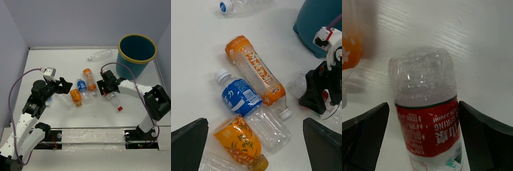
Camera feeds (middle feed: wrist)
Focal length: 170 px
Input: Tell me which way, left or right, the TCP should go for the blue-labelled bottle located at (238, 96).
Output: left
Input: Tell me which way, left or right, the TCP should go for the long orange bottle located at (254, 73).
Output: left
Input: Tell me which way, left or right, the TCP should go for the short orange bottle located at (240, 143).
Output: left
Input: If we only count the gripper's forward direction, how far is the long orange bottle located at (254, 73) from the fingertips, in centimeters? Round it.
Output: 21 cm
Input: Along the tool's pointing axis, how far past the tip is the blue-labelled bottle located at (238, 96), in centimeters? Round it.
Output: 14 cm
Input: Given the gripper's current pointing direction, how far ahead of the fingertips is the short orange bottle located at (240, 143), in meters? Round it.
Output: 0.05 m
